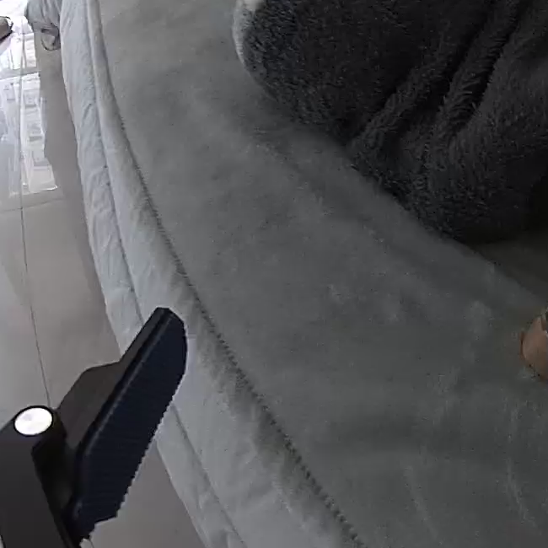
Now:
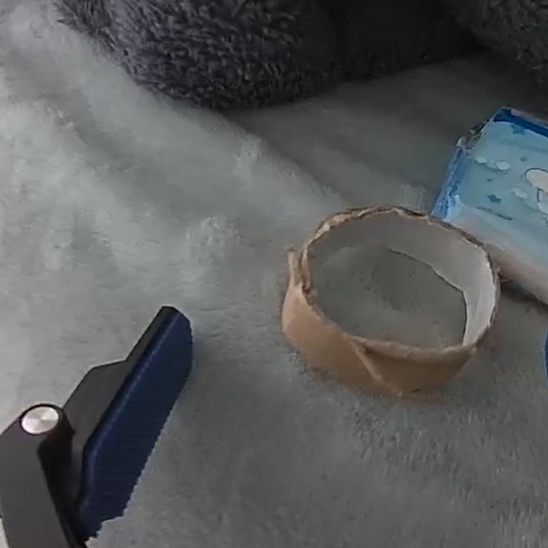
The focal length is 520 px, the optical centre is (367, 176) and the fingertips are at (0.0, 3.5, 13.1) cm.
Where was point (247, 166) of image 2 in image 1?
[490, 276]
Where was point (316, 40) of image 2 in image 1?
[529, 210]
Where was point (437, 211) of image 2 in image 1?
out of view
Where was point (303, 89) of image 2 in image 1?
[512, 235]
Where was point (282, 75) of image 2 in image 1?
[508, 227]
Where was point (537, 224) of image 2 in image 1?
out of view
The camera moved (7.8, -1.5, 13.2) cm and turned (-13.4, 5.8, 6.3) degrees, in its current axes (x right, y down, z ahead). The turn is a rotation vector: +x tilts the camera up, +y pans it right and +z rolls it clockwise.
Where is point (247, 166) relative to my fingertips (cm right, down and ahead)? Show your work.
Match in image 1: (490, 276)
Lens distortion: small
Corrected for the turn = (490, 276) rotated by (13.4, -5.8, -6.3) degrees = (437, 142)
Disparity in x = 437 - 247 = 190 px
Pixels from centre = 437 - 367 = 70 px
Depth = (focal length · move right - pixels from centre · move ahead) / disparity = (520 · 7.8 - 70 · 13.2) / 190 = (4056 - 924) / 190 = 3132 / 190 = 16.5 cm
Right of the camera = (x - centre x) · depth / focal length = (247 - 367) · 16.5 / 520 = -3.8 cm
Down from the camera = (y - centre y) · depth / focal length = (166 - 176) · 16.5 / 520 = -0.3 cm
From the fingertips = (right, down, depth) - fingertips = (-3.8, -0.3, 16.5) - (0.0, 3.5, 13.1) = (-3.8, -3.8, 3.4) cm
If I closed now, would that point be between the fingertips? no
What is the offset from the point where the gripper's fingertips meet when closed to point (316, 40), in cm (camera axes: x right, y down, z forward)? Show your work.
Match in image 1: (529, 210)
Lens distortion: too large to triangulate
Depth by eye ≈ 16.0 cm
Right of the camera = (x - centre x) · depth / focal length = (316 - 367) · 16.0 / 520 = -1.6 cm
Down from the camera = (y - centre y) · depth / focal length = (40 - 176) · 16.0 / 520 = -4.2 cm
From the fingertips = (right, down, depth) - fingertips = (-1.6, -4.2, 16.0) - (0.0, 3.5, 13.1) = (-1.6, -7.7, 2.9) cm
If I closed now, would that point be between the fingertips? no
